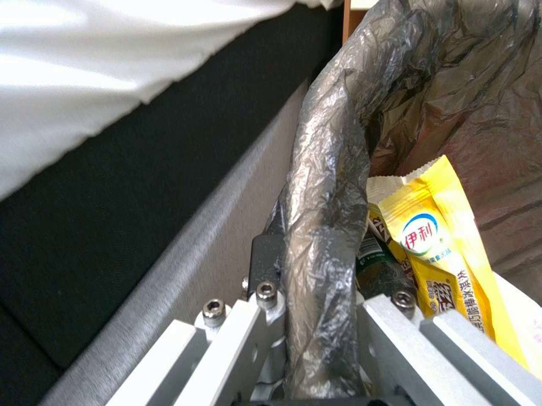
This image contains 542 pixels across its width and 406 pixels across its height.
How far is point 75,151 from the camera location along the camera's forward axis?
259 millimetres

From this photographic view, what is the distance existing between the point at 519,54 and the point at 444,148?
0.060 meters

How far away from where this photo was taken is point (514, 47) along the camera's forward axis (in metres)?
0.167

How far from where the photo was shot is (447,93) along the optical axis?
0.610ft

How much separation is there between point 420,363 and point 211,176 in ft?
1.428

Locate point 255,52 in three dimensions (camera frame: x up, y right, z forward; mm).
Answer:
(197, -23, 472)

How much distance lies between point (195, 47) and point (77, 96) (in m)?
0.153

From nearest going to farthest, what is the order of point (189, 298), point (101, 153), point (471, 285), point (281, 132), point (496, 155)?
point (471, 285) → point (496, 155) → point (101, 153) → point (189, 298) → point (281, 132)

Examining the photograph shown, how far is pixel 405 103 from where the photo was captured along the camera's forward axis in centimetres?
17.6

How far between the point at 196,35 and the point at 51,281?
260 millimetres

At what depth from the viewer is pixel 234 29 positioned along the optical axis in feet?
1.305

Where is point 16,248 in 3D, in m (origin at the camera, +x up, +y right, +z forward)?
(-0.029, -0.224, 0.242)

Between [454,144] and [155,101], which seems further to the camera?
[155,101]

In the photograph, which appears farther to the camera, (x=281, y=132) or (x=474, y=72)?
(x=281, y=132)

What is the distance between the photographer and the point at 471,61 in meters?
0.173

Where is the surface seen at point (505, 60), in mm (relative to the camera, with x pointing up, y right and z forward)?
(69, 151, 173)

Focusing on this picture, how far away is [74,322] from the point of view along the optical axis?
0.313 metres

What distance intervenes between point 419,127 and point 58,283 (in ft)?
1.159

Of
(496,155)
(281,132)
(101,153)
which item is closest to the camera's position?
(496,155)

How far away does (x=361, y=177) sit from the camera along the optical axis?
0.124 metres

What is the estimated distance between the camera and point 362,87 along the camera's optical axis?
0.131 meters

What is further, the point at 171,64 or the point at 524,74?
the point at 171,64

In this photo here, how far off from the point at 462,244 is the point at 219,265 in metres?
0.460
